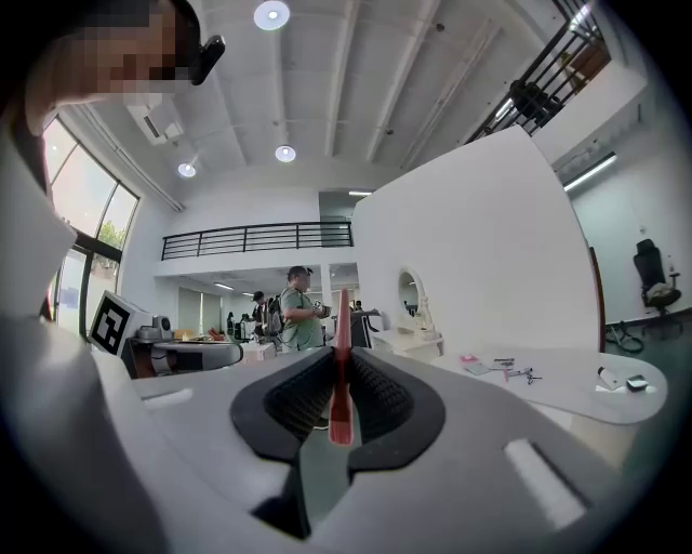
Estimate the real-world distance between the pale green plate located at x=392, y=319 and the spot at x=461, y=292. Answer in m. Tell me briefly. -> This photo doesn't show any pale green plate.
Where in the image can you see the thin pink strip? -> x=341, y=363
